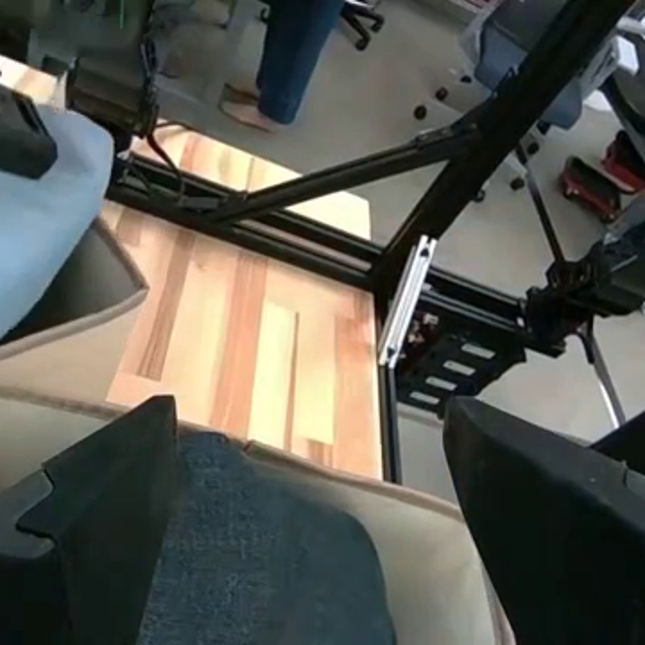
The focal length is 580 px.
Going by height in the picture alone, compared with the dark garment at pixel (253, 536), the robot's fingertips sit higher.
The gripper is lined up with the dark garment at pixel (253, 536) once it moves 0.01 meters left and 0.11 meters down.
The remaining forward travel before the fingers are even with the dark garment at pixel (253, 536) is 0.11 meters.
